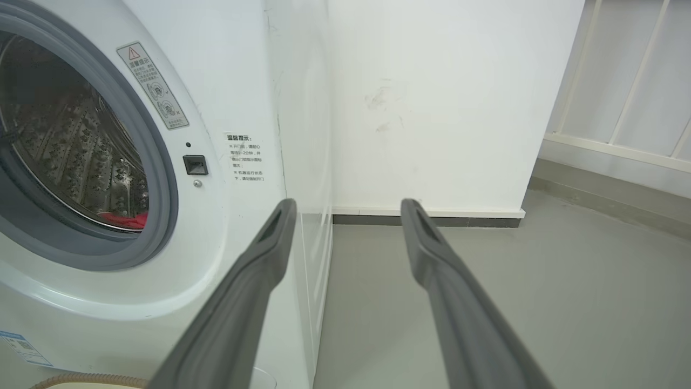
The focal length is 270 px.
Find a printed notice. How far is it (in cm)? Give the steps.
Position in the image: (245, 146)
Endpoints: (243, 134), (251, 182)
Apparent span = √((251 - 243)² + (182 - 134)²) = 49 px
Real span ≈ 4.7 cm
Depth = focal length × real span / apparent span = 270 × 4.7 / 49 = 25.9 cm
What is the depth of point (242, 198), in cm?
27.9
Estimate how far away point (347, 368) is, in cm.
55.3
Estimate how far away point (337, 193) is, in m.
0.985
